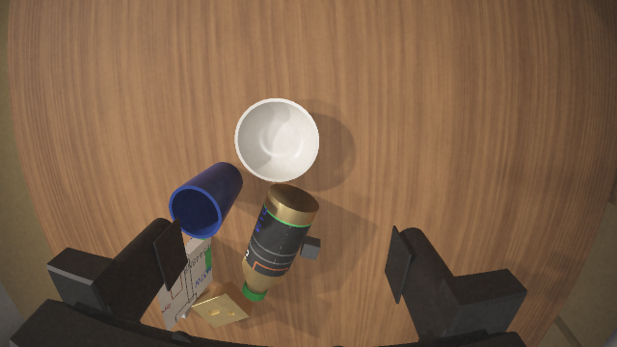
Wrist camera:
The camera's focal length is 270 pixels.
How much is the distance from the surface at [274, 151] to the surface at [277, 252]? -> About 0.101 m
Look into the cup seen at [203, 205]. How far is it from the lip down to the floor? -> About 0.079 m
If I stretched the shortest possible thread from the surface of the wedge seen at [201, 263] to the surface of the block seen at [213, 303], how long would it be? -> About 0.013 m
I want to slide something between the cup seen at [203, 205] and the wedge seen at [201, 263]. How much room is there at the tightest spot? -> About 0.056 m
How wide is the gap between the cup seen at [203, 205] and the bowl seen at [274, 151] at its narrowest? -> About 0.017 m
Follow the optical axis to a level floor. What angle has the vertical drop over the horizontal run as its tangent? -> About 71°
